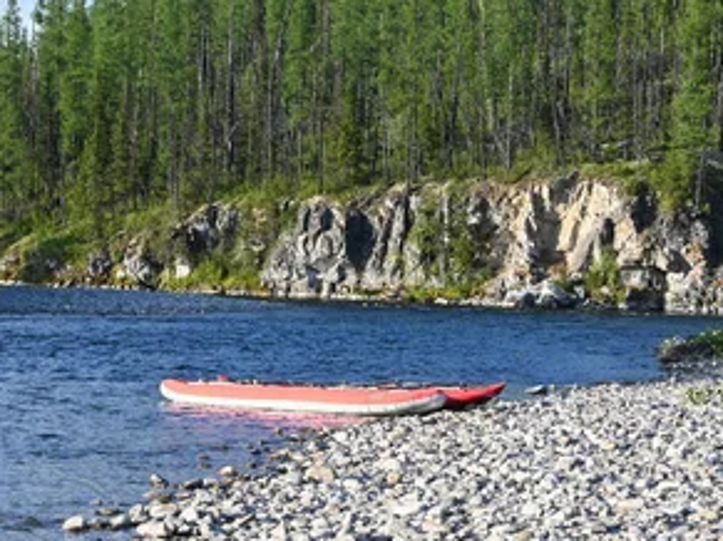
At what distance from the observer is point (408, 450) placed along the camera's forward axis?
2497 cm

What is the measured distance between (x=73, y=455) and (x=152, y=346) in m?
27.0

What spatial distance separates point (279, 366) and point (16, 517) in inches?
1017

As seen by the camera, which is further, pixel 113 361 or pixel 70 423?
pixel 113 361

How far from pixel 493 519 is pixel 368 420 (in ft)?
48.2

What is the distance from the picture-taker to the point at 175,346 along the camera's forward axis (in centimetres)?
5373

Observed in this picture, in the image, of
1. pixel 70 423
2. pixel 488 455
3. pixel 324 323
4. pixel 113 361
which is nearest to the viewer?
pixel 488 455

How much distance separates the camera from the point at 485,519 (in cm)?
1709

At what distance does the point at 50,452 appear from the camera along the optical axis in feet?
88.1

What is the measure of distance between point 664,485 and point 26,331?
46.5 meters

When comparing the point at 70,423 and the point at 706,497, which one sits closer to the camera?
the point at 706,497

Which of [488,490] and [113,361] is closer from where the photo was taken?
[488,490]

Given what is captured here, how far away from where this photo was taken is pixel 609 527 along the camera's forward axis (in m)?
15.7

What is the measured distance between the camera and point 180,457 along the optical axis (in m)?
26.3

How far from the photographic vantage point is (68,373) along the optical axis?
4265 cm

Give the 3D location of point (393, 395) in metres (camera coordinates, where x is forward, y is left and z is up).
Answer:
(32.03, -0.82, -3.14)

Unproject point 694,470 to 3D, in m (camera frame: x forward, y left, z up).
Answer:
(18.87, -4.99, -3.00)

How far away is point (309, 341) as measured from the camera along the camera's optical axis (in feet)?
190

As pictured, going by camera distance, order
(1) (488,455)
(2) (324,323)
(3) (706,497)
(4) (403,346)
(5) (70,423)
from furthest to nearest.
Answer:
(2) (324,323) > (4) (403,346) > (5) (70,423) > (1) (488,455) > (3) (706,497)

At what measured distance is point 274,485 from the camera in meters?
22.0

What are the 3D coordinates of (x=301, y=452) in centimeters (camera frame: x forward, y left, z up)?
(2621, 120, -372)

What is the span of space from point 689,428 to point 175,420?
13.4 meters

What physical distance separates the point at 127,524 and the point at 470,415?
12431 mm
